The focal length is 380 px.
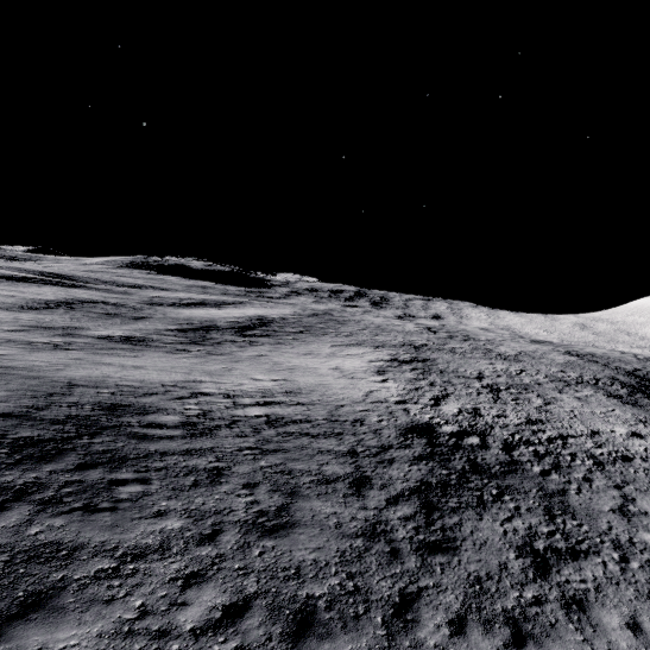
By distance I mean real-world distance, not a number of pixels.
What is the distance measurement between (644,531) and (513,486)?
383 centimetres

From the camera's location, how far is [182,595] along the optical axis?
677 centimetres

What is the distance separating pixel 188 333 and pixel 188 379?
16791 mm

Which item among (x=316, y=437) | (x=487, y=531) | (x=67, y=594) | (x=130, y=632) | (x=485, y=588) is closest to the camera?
(x=130, y=632)

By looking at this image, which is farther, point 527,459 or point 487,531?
point 527,459

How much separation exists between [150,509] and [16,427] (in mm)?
5594

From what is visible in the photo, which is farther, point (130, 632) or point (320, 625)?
point (320, 625)

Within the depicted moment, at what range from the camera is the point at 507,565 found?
931cm

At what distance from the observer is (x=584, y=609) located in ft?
26.9

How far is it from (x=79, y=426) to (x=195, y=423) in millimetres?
3512

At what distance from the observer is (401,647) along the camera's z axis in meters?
6.61

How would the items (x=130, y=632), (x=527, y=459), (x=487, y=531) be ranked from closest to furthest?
(x=130, y=632), (x=487, y=531), (x=527, y=459)

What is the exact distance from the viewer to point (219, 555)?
7883 millimetres

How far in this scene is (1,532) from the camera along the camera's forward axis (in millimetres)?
7367

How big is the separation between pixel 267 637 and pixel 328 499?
4.62m

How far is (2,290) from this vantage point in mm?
40340

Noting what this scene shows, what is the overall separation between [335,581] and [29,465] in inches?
306

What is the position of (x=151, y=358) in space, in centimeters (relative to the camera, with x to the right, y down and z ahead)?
(-1015, 197, 2316)

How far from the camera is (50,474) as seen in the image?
374 inches

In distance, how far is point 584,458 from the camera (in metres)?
17.0

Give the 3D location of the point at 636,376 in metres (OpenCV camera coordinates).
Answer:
(36.37, 6.04, 42.46)

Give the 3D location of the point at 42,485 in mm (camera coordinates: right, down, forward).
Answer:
(-6283, 3586, 9027)

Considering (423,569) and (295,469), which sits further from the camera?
(295,469)
